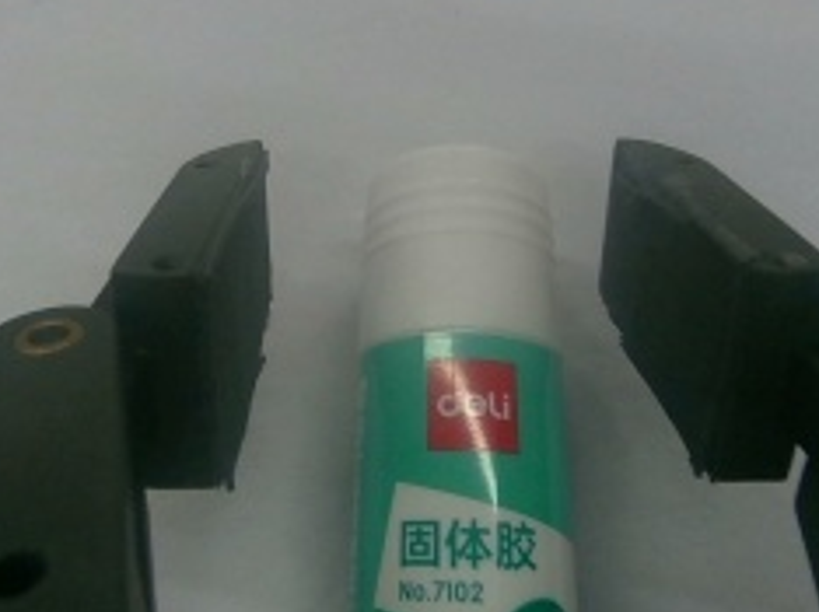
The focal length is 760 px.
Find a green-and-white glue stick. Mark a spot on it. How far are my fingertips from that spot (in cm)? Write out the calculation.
Where the fingertips would meet: at (444, 250), depth ≈ 11.2 cm
Green-and-white glue stick: at (463, 561), depth ≈ 7.6 cm
Forward = object depth − fingertip depth = 7.6 − 11.2 = -3.6 cm
Right of the fingertips ≈ -0.1 cm
Down from the fingertips ≈ 2.9 cm
Total distance = √(forward² + right² + down²) = √((-3.6)² + (-0.1)² + 2.9²) = 4.6 cm
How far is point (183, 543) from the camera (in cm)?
10.2
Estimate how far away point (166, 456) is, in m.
0.07
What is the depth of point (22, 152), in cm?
13.2
